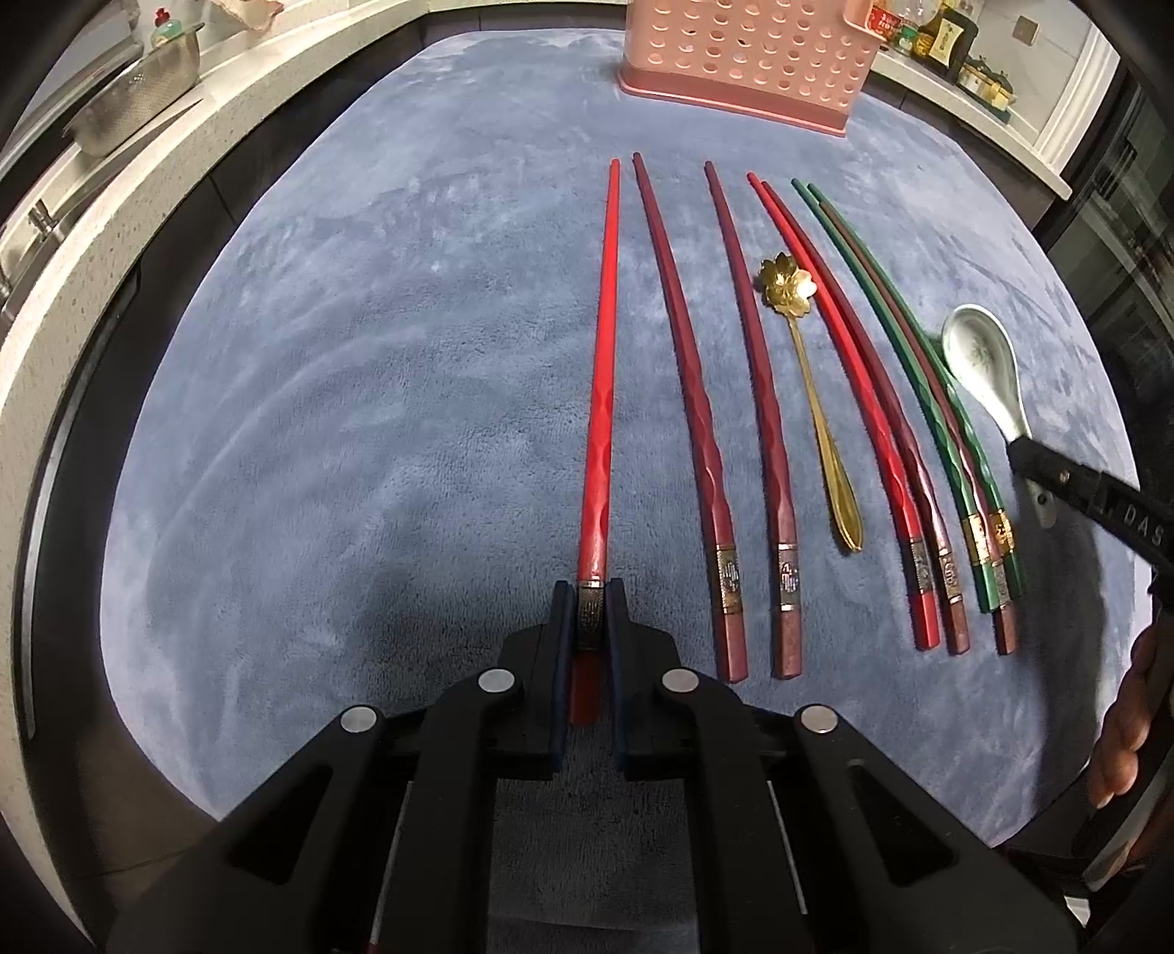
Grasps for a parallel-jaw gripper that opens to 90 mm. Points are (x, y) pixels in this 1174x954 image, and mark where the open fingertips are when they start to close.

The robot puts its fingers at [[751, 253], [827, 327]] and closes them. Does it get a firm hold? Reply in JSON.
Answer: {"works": true}

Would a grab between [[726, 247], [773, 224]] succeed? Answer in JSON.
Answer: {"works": false, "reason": "misses"}

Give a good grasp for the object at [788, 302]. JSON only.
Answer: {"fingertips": [[733, 314], [817, 269]]}

